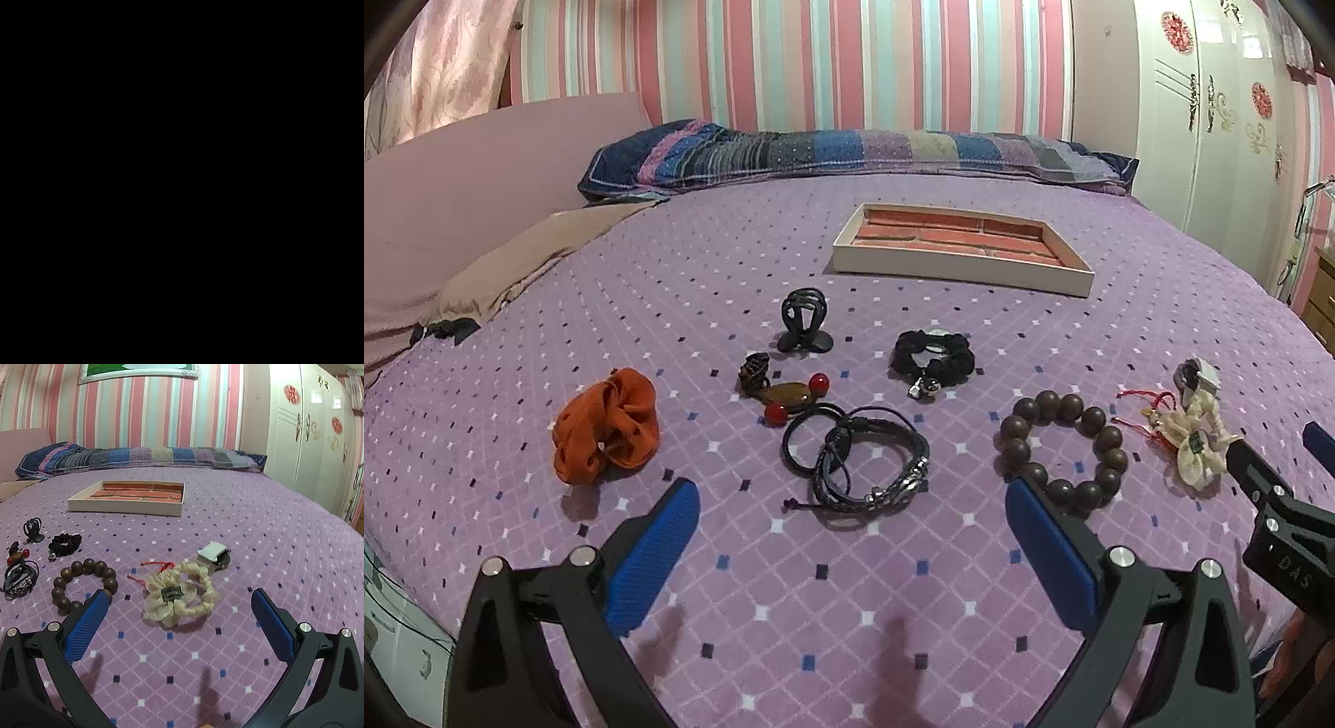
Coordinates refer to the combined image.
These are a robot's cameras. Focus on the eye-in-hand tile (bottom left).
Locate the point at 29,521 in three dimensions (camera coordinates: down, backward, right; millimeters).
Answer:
(-52, -263, -330)

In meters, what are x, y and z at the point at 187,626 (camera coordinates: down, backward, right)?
(0.090, -0.178, 0.007)

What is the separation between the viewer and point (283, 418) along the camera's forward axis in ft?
3.39

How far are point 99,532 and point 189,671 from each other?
0.30 metres

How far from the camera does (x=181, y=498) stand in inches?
21.58

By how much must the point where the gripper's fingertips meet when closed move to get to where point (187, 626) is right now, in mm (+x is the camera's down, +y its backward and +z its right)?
(56, -49, 8)

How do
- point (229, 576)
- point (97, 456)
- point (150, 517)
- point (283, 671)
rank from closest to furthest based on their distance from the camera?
point (283, 671)
point (229, 576)
point (150, 517)
point (97, 456)

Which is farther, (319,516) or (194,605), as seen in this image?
(319,516)

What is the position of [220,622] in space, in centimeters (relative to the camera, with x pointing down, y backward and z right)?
(8.9, -18.3, 4.4)

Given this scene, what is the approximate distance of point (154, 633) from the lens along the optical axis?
168mm

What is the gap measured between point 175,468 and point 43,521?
0.98 m

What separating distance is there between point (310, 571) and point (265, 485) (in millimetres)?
801

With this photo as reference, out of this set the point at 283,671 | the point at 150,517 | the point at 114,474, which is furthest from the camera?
the point at 114,474

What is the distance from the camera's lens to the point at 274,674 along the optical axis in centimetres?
12.9

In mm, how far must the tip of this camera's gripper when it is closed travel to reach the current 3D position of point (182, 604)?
53

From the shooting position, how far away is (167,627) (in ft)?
0.58

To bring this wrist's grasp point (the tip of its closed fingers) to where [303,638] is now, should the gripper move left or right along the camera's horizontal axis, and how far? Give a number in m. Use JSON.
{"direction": "right", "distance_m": 0.057}

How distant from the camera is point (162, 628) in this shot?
0.570ft

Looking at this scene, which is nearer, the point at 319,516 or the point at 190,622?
the point at 190,622

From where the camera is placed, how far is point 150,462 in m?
1.14

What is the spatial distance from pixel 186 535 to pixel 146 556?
0.10 meters

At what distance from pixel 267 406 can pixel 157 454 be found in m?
1.11

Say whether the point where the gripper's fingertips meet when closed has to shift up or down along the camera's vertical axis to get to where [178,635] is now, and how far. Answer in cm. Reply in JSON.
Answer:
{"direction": "down", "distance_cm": 6.3}

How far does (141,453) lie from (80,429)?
3.534 feet

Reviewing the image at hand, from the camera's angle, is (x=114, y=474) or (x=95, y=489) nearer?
(x=95, y=489)

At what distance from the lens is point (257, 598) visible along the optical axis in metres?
0.10

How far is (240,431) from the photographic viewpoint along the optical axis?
1617 mm
